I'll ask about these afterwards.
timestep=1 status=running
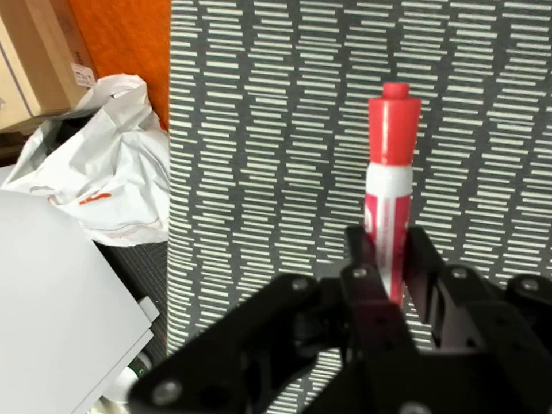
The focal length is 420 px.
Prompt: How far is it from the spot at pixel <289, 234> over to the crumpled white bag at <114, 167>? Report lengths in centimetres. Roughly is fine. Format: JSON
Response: {"answer_cm": 56}

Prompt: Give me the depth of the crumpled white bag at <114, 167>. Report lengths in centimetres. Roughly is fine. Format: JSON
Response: {"answer_cm": 80}

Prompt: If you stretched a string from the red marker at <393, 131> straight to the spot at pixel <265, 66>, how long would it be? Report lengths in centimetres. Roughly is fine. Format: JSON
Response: {"answer_cm": 19}

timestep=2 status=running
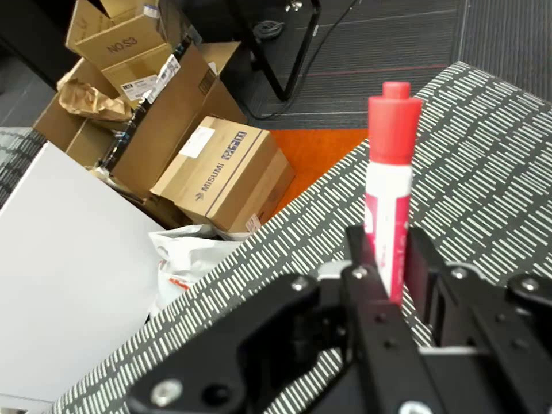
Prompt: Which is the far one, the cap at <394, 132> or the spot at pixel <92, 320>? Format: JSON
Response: {"answer": "spot at pixel <92, 320>"}

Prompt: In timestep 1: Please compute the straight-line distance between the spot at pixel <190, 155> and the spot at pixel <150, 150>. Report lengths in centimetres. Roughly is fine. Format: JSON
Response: {"answer_cm": 53}

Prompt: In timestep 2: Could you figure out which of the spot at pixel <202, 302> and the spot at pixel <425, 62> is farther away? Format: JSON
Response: {"answer": "spot at pixel <425, 62>"}

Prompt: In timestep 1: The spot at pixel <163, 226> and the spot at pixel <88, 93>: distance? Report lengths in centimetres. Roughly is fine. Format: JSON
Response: {"answer_cm": 30}

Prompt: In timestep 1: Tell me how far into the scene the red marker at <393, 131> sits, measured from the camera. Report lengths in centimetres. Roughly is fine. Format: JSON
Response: {"answer_cm": 15}

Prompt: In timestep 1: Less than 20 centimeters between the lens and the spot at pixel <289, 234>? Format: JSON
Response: {"answer": false}

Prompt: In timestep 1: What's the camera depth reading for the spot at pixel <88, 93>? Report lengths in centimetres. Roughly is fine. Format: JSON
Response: {"answer_cm": 86}

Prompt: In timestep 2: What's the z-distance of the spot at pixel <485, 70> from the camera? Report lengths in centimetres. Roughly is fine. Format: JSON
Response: {"answer_cm": 118}

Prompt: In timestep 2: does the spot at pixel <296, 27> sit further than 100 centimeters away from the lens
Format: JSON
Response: {"answer": true}

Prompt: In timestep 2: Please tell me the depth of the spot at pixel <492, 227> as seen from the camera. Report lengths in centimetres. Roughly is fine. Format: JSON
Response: {"answer_cm": 39}

